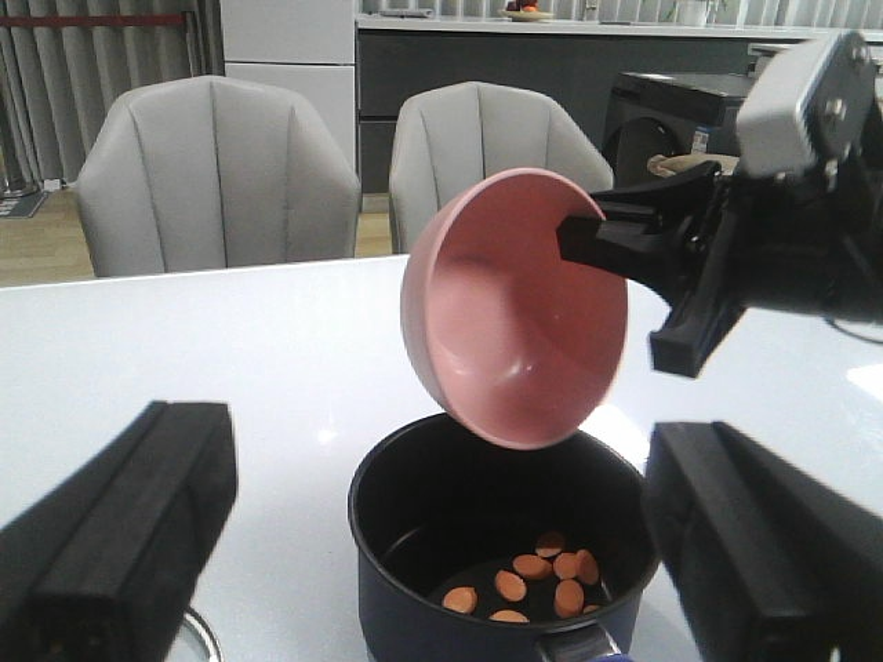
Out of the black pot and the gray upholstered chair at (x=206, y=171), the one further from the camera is the gray upholstered chair.
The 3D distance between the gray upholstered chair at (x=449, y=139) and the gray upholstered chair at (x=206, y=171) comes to 474 millimeters.
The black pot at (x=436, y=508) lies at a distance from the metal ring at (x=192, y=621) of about 161 millimeters.
